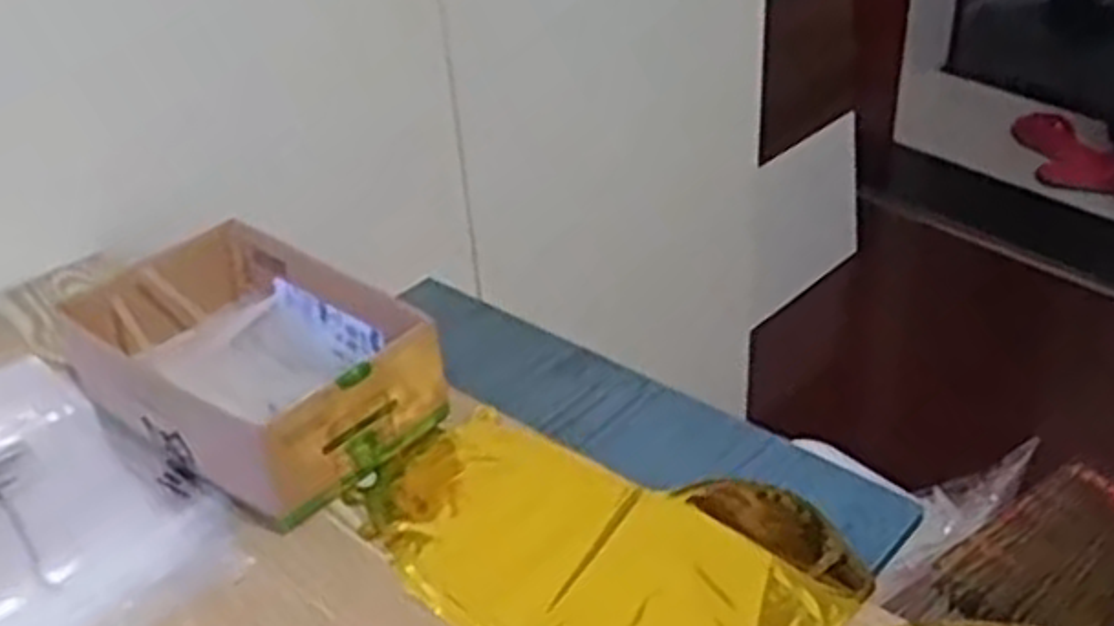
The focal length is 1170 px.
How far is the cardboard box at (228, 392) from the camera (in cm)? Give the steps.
Edges: (116, 273), (398, 452)
Actual size ≈ 18.8 cm
Apparent size = √((398 - 116)² + (452 - 273)²) = 334 px
Depth = focal length × actual size / apparent size = 1170 × 18.8 / 334 = 65.9 cm
